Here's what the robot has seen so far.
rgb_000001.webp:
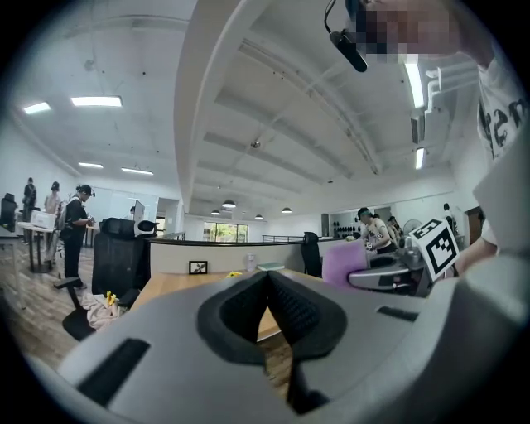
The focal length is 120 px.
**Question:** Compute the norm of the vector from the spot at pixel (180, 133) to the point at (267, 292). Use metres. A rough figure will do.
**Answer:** 1.7 metres

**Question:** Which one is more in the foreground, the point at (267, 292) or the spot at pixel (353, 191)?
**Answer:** the point at (267, 292)

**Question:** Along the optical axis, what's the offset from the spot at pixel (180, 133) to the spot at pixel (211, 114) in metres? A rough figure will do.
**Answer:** 1.2 metres

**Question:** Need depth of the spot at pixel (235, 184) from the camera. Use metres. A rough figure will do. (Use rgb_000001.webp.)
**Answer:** 5.7 metres

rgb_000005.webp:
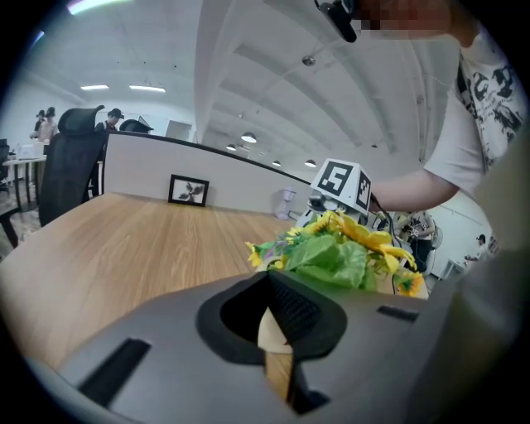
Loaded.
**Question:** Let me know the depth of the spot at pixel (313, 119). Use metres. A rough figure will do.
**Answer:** 3.5 metres

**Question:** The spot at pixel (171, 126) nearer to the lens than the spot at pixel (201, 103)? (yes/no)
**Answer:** no

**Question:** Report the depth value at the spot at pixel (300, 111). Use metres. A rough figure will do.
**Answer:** 3.3 metres

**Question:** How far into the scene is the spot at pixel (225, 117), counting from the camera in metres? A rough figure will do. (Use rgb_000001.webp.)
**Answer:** 2.4 metres

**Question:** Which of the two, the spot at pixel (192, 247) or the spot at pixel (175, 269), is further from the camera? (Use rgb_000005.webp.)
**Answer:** the spot at pixel (192, 247)

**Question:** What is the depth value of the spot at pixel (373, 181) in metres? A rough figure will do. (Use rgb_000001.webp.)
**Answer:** 4.1 metres

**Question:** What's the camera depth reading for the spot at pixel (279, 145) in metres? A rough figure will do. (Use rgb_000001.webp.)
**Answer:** 3.5 metres

